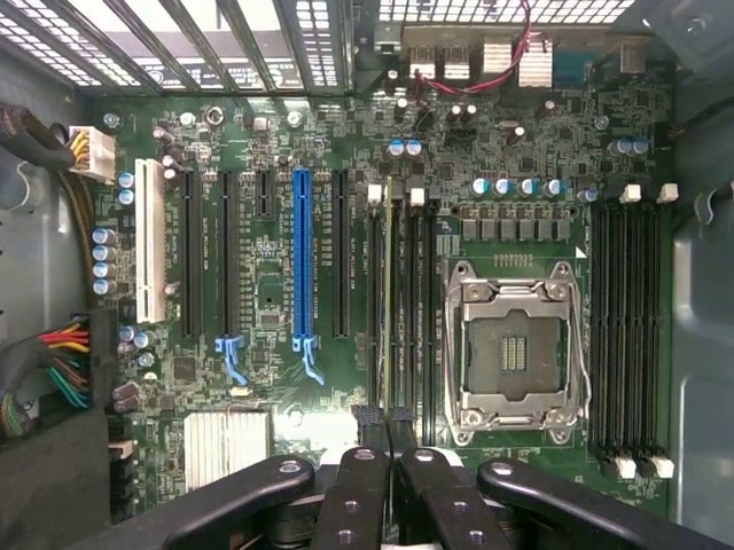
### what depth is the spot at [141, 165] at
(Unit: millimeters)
about 232 millimeters

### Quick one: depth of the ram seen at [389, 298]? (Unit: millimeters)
about 247 millimeters

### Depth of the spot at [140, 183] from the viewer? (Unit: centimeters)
about 23.3 centimeters

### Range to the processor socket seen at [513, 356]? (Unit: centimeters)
about 25.0 centimeters

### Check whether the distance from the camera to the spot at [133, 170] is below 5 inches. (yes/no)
no

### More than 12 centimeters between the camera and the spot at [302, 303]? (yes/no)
yes

